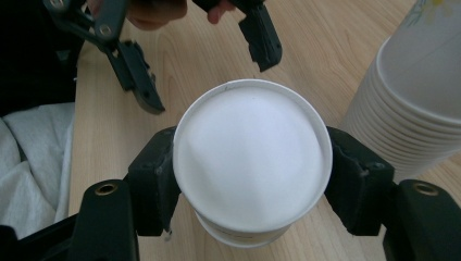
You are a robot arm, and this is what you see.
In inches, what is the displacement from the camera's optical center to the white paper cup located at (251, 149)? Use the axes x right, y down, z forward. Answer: (0.3, 0.3, 3.2)
